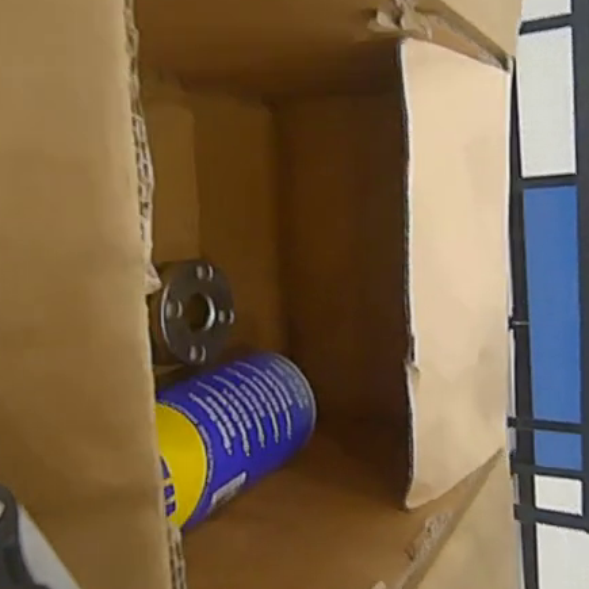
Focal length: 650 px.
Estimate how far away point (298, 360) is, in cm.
46.1
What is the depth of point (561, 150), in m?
2.871
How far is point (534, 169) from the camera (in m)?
3.043
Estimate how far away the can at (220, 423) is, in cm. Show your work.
Actual size ≈ 6.0 cm
Edge pixels: (189, 377), (258, 479)
Size in pixels = sqrt((258 - 189)^2 + (479 - 377)^2) = 123 px
Distance = focal length * actual size / size in pixels = 650 * 6.0 / 123 = 31.7 cm
